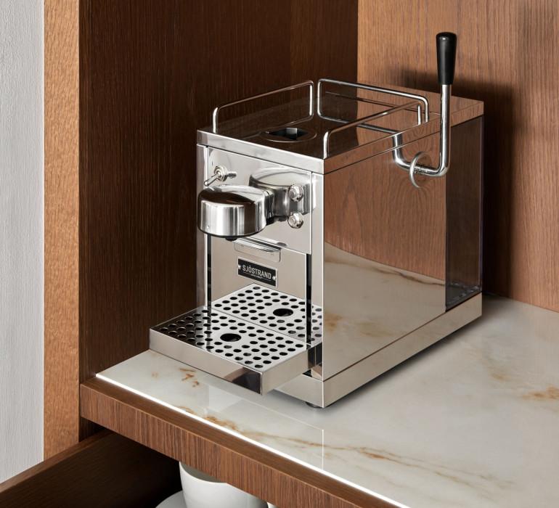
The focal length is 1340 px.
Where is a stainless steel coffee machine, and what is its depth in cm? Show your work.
Location: (333, 234)
Opposite edges: (223, 376), (455, 39)
Size in the image = sqrt((455 - 223)^2 + (376 - 39)^2) = 409 px
Physical size ≈ 42.0 cm
Depth = focal length * physical size / size in the image = 1340 * 42.0 / 409 = 137.6 cm
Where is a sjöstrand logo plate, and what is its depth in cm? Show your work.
Location: (257, 272)
Opposite edges: (237, 264), (276, 279)
Size in the image = sqrt((276 - 237)^2 + (279 - 264)^2) = 42 px
Physical size ≈ 4.4 cm
Depth = focal length * physical size / size in the image = 1340 * 4.4 / 42 = 140.4 cm
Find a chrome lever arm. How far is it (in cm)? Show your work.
Location: (446, 93)
Opposite edges: (418, 186), (450, 33)
Size in the image = sqrt((450 - 418)^2 + (186 - 33)^2) = 156 px
Physical size ≈ 15.6 cm
Depth = focal length * physical size / size in the image = 1340 * 15.6 / 156 = 134.0 cm
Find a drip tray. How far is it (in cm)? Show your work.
Location: (232, 349)
Opposite edges: (149, 330), (311, 366)
Size in the image = sqrt((311 - 149)^2 + (366 - 330)^2) = 166 px
Physical size ≈ 16.6 cm
Depth = focal length * physical size / size in the image = 1340 * 16.6 / 166 = 134.0 cm
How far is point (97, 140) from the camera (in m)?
1.379
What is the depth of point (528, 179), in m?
1.590
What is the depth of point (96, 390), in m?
1.408
